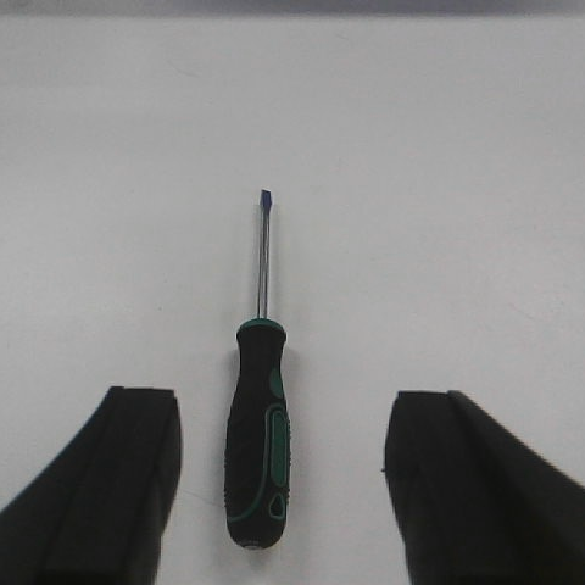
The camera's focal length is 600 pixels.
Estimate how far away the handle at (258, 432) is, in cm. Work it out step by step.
Physical span ≈ 10.9 cm
Endpoints: (254, 548), (262, 319)
Span in pixels = √((262 - 254)² + (548 - 319)²) = 229 px
Depth = focal length · physical span / span in pixels = 600 · 10.9 / 229 = 28.6 cm
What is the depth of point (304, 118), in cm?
43.0
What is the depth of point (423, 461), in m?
0.09
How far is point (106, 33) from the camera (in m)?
0.49
